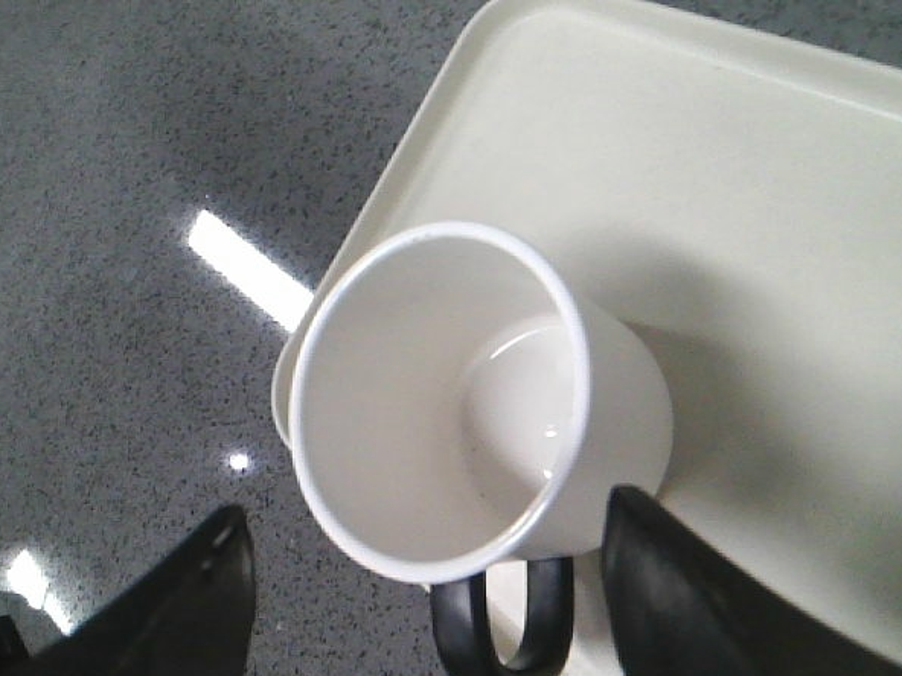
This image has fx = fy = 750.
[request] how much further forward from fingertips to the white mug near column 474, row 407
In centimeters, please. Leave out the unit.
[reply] 16.7
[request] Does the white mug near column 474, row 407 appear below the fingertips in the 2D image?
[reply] no
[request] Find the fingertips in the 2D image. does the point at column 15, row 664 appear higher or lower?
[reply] lower
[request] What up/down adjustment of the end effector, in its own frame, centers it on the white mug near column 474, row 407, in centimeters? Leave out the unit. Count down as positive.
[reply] 5.3
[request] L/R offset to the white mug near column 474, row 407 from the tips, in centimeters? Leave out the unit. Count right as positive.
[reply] 1.7
